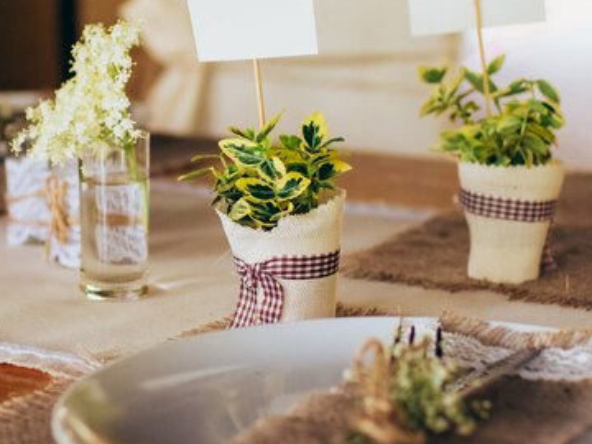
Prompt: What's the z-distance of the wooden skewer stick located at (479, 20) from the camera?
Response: Estimated at 1.68 m.

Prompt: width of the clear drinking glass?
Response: About 0.05 m, judging by the image.

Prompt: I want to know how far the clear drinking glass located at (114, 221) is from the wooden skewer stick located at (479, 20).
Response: The distance is about 0.34 m.

